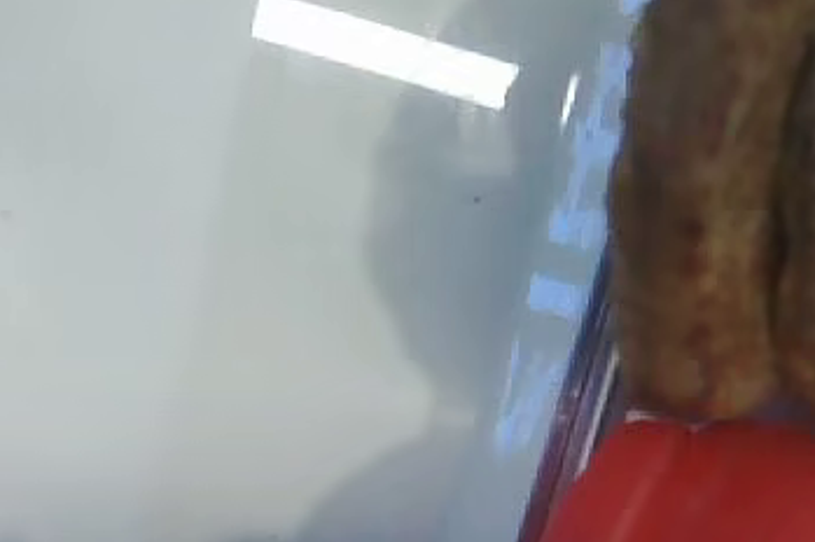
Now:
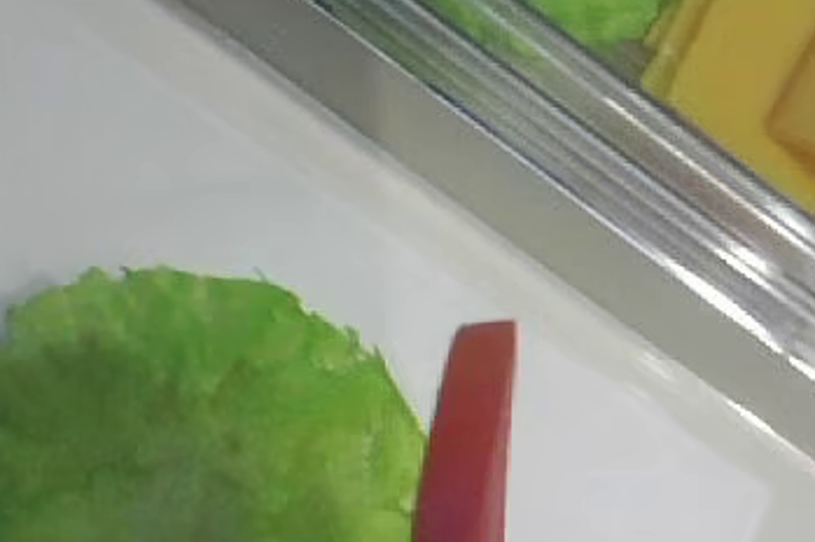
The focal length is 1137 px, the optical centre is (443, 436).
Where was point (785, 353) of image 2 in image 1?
out of view
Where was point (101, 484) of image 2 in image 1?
out of view
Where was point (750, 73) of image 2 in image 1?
out of view
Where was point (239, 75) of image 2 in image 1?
out of view
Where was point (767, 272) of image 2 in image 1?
out of view
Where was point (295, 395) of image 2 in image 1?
out of view
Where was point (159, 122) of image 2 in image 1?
out of view
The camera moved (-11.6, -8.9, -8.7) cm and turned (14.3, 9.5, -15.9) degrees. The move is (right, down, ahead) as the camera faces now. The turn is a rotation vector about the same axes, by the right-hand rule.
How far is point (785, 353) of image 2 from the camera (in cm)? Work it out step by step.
In image 1: out of view, so can't triangulate
Depth ~ 27.7 cm
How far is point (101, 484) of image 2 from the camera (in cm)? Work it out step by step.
In image 1: out of view, so can't triangulate
Depth ~ 23.7 cm
